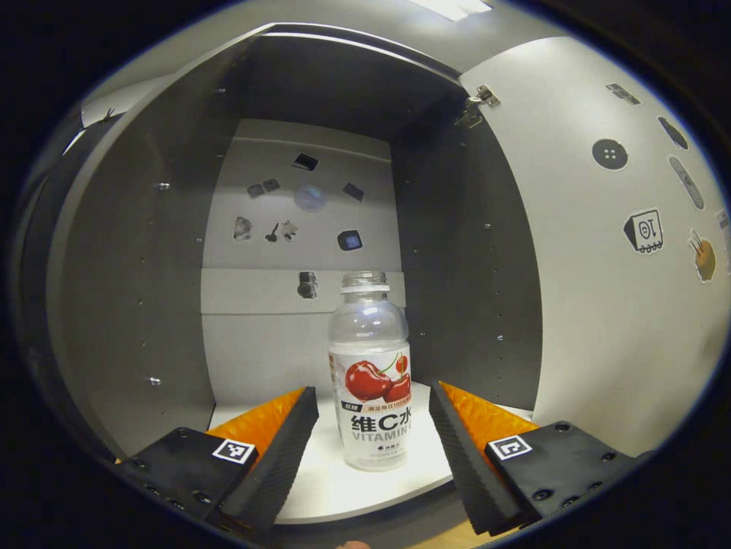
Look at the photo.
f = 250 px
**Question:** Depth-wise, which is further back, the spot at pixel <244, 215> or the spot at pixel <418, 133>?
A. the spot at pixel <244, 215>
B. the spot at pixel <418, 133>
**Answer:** B.

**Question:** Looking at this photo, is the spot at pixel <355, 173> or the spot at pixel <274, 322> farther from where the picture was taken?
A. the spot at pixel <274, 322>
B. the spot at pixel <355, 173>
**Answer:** B.

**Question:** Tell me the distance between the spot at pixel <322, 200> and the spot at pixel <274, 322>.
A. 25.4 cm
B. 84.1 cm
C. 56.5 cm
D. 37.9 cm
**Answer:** A.

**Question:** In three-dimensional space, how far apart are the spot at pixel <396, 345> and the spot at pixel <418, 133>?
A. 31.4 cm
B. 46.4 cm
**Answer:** B.

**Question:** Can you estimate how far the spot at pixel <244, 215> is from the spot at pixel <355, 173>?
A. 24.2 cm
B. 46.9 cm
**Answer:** A.

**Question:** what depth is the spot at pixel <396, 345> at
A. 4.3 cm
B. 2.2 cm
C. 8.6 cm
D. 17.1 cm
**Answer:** D.

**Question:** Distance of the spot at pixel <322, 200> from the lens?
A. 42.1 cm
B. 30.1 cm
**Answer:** A.

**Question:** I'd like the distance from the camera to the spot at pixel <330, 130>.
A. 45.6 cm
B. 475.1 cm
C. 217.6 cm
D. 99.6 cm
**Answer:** A.

